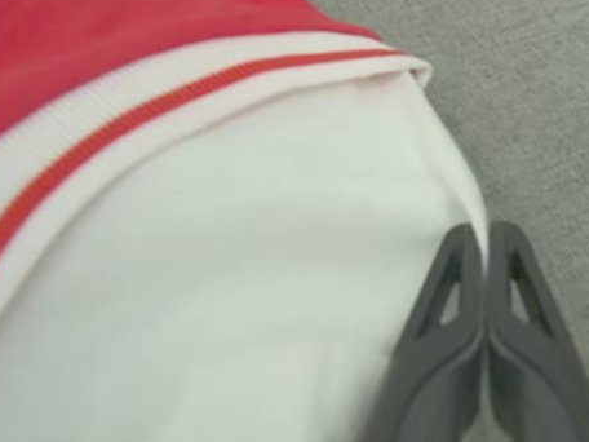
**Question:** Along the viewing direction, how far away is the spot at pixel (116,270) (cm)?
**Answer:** 12.3 cm

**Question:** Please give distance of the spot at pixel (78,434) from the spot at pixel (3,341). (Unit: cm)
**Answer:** 2.6 cm

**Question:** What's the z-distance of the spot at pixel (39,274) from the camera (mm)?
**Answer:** 128 mm

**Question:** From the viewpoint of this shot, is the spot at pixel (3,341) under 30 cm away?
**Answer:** yes

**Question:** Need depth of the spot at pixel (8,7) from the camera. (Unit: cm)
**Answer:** 15.7 cm

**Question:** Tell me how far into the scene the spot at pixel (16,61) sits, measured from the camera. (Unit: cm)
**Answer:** 15.2 cm

